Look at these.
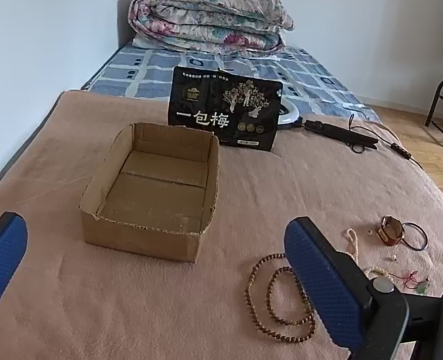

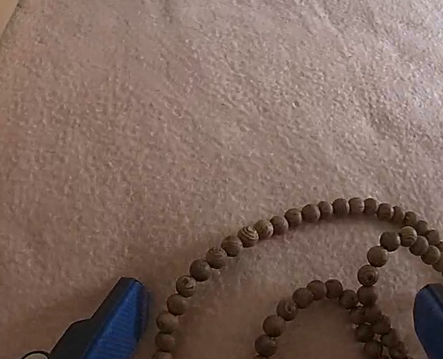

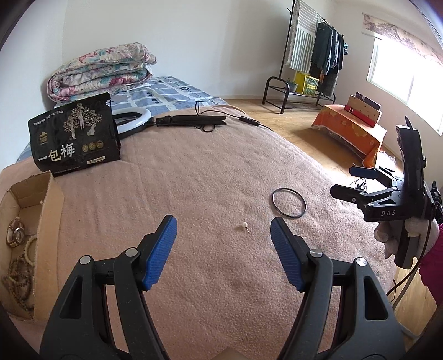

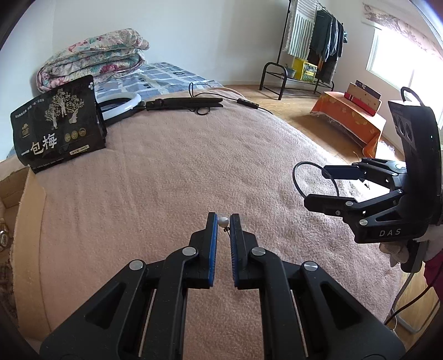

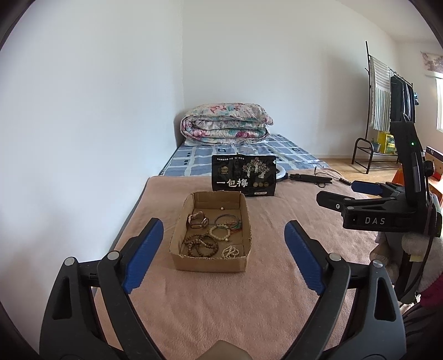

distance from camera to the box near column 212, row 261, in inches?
11.9 inches
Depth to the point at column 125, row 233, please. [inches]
16.9 inches
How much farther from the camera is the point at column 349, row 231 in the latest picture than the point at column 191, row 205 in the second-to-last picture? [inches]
7.1 inches
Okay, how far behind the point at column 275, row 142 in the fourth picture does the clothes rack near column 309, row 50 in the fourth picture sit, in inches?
47.9 inches
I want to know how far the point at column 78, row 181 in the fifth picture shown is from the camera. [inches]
11.2 inches
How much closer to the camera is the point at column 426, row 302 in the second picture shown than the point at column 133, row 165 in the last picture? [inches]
19.1 inches
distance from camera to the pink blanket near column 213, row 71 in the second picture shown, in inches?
6.6 inches
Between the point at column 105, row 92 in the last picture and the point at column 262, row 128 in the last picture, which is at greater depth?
the point at column 262, row 128 in the last picture
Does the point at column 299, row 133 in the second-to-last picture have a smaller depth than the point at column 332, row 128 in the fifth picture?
yes
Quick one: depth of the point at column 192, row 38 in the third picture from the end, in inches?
48.7 inches
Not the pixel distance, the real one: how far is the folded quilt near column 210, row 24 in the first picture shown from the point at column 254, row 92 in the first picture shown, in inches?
31.7 inches
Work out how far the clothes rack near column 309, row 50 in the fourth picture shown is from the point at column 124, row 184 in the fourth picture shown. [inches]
98.5 inches
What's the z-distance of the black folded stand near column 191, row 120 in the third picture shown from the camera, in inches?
18.9 inches
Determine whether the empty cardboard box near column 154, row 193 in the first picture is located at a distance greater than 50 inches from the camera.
no
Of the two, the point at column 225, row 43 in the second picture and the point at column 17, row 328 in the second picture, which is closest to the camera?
the point at column 17, row 328 in the second picture
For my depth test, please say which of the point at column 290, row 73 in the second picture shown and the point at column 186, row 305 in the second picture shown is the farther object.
the point at column 290, row 73 in the second picture shown
